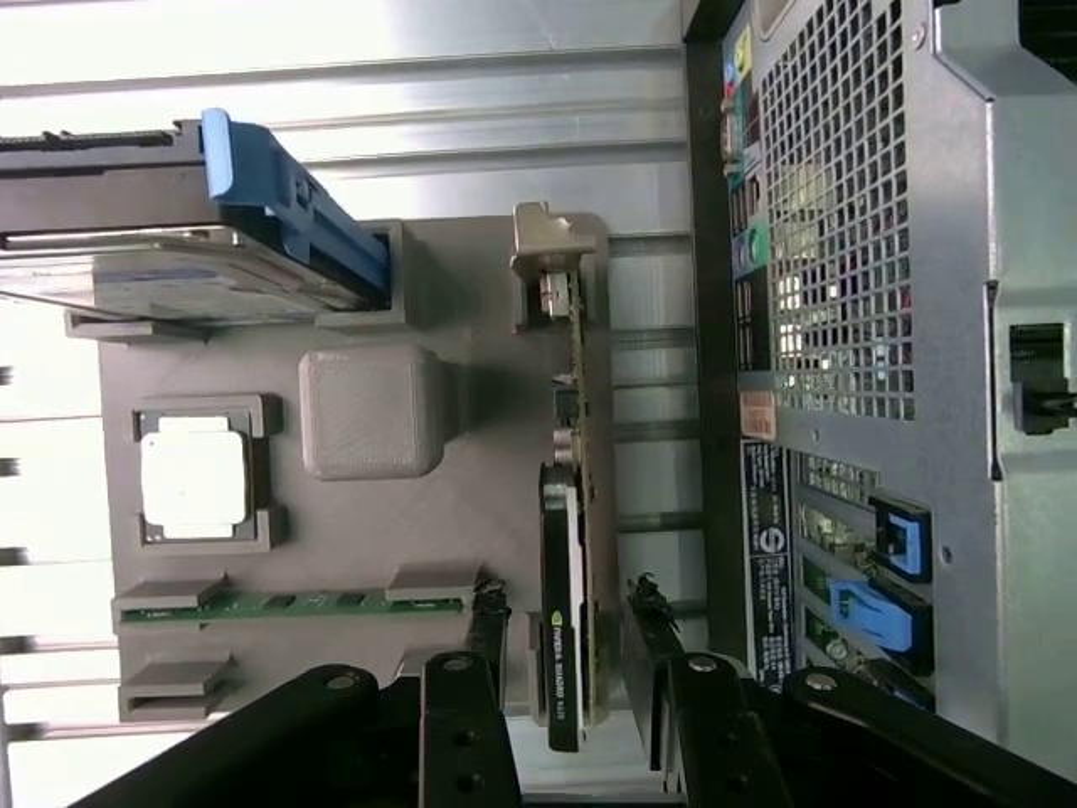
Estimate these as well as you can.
true width of the plain grey block seen at 372,403 - 3.1 cm
camera range to the plain grey block seen at 372,403 - 14.1 cm
